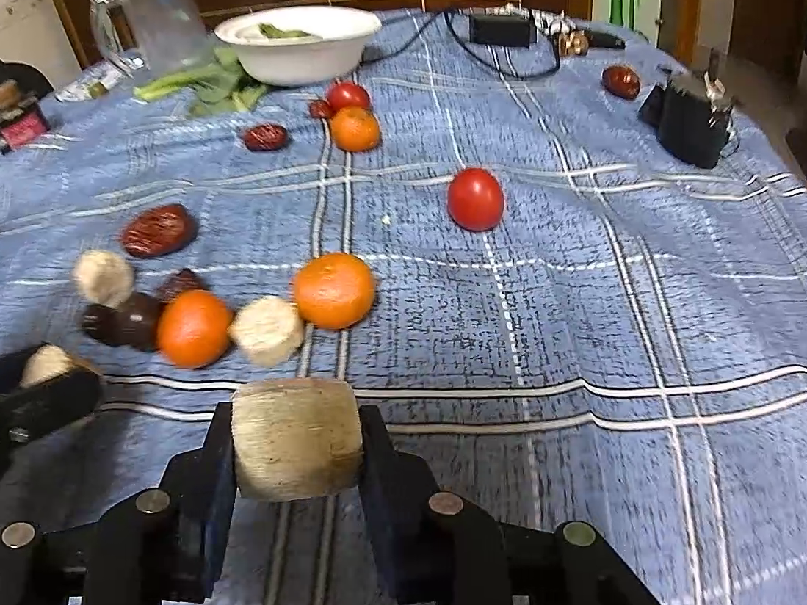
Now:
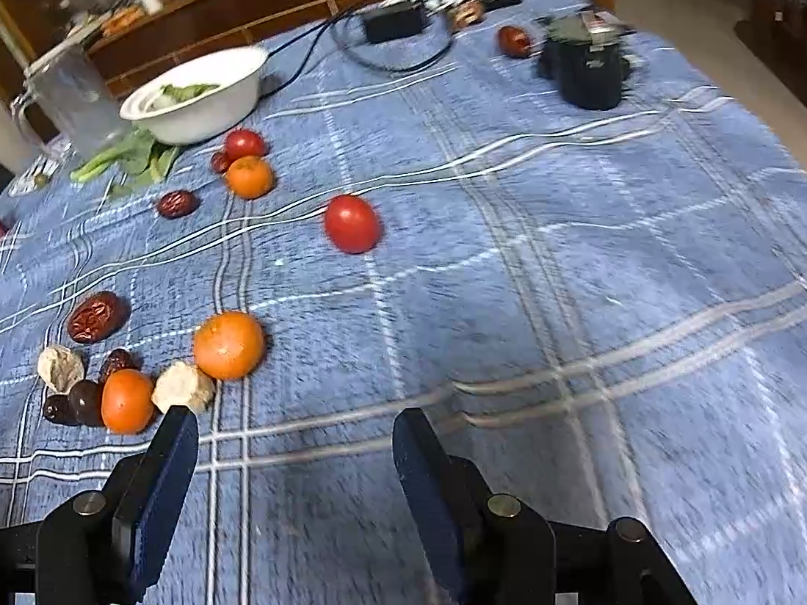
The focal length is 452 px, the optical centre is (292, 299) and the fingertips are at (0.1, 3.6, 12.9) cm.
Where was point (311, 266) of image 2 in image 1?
[423, 232]
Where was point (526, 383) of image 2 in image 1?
[637, 396]
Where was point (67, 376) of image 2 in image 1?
[112, 287]
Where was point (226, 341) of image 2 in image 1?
[341, 283]
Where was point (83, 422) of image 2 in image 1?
[127, 342]
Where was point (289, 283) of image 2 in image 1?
[399, 242]
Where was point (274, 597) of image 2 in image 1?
[361, 589]
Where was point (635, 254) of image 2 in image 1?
[733, 301]
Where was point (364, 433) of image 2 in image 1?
[481, 415]
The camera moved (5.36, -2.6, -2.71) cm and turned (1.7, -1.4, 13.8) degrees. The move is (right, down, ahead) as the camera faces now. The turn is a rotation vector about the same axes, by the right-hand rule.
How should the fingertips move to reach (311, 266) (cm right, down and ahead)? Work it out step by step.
Match in image 1: (423, 232)
Lens distortion: small
Without the rotation = (423, 232) rotated by (-1.7, 1.4, -13.8) degrees = (416, 214)
Disparity in x = 416 − 311 = 105 px
Pixels from centre = 416 − 292 = 124 px
Depth = (focal length × move right − pixels from centre × move ahead) ÷ disparity = (452 × 5.36 − 124 × (-2.71)) ÷ 105 = (2422.72 − (-336.04)) ÷ 105 = 2758.76 ÷ 105 = 26.3 cm
Right of the camera = (x − centre x) × depth ÷ focal length = (311 − 292) × 26.3 ÷ 452 = 1.1 cm
Down from the camera = (y − centre y) × depth ÷ focal length = (266 − 299) × 26.3 ÷ 452 = -1.9 cm
From the fingertips = (right, down, depth) − fingertips = (1.1, -1.9, 26.3) − (0.1, 3.6, 12.9) = (1.0, -5.5, 13.4) cm
Between the fingers? no
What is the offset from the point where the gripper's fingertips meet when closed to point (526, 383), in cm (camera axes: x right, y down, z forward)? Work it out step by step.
Match in image 1: (637, 396)
Lens distortion: too large to triangulate
Depth ≈ 16.2 cm
Right of the camera ≈ 9.4 cm
Down from the camera ≈ 3.4 cm
From the fingertips = (right, down, depth) − fingertips = (9.4, 3.4, 16.2) − (0.1, 3.6, 12.9) = (9.3, -0.2, 3.3) cm
Between the fingers? no
